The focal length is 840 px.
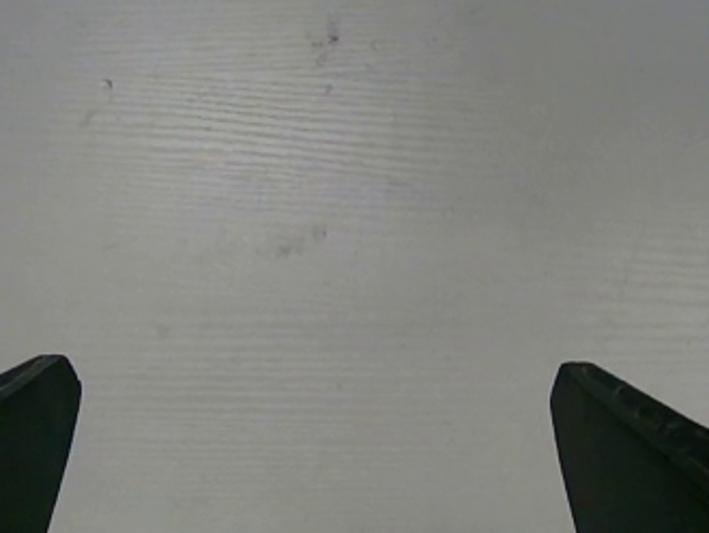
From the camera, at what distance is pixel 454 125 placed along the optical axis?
0.348 metres

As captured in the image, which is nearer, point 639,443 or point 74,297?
point 639,443

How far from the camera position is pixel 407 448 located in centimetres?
33.8

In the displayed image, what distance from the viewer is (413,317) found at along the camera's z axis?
1.123 feet

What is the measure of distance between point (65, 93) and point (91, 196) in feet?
0.149

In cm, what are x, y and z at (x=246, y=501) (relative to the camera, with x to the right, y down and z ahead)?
(-4.4, 9.5, 33.7)

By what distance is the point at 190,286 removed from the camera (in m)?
0.344

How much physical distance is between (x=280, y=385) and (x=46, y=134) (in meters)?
0.144

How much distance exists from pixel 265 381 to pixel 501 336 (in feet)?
0.320

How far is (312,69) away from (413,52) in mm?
43

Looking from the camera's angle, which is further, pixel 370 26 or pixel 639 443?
pixel 370 26

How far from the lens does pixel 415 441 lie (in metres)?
0.338

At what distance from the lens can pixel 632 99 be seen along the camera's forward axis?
1.142 feet

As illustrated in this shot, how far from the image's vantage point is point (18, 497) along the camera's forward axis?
124mm

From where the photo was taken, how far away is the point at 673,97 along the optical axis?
1.142 feet

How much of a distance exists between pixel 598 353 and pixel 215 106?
0.612 feet

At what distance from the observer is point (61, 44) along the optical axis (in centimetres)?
35.3

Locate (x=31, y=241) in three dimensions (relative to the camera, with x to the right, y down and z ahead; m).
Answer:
(-0.134, -0.010, 0.347)

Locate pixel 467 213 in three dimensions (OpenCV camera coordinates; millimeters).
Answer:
(46, -21, 345)
